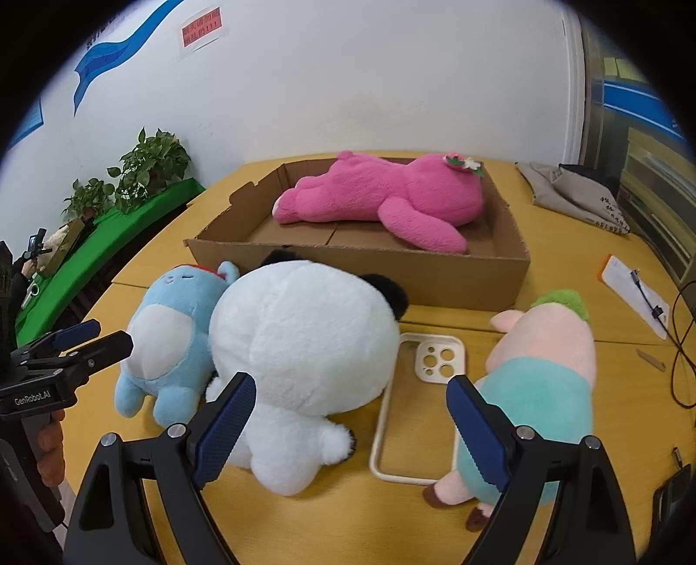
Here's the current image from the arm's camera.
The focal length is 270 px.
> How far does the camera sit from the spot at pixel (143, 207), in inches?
Roughly 35.4 in
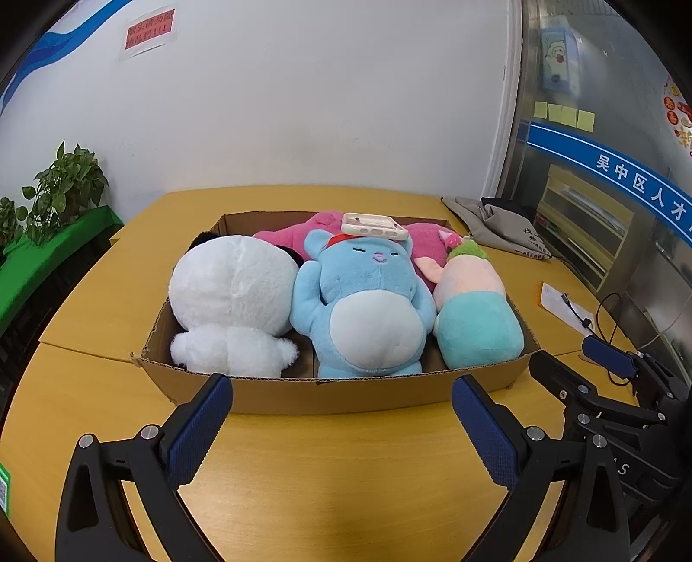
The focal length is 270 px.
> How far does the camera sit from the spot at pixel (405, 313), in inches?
Roughly 10.2 in
